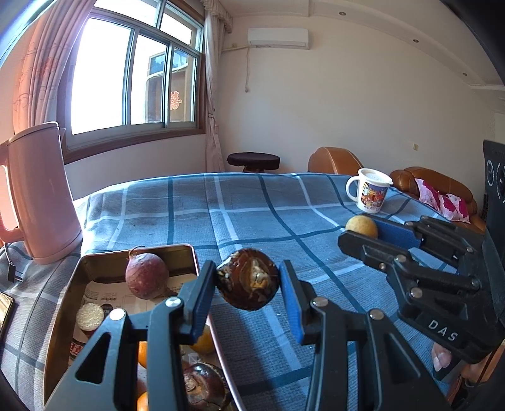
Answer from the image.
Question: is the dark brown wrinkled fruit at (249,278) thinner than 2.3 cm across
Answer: no

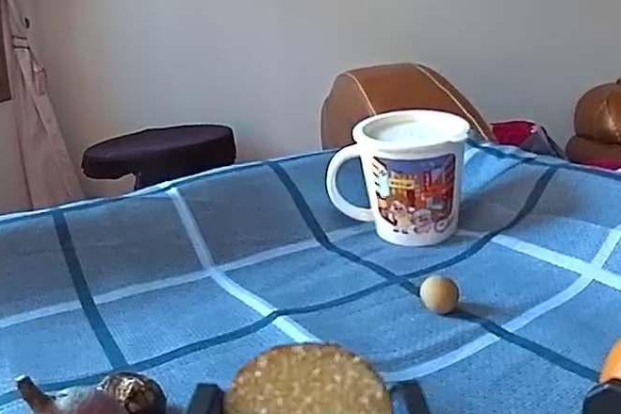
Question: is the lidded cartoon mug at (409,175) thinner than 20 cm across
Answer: yes

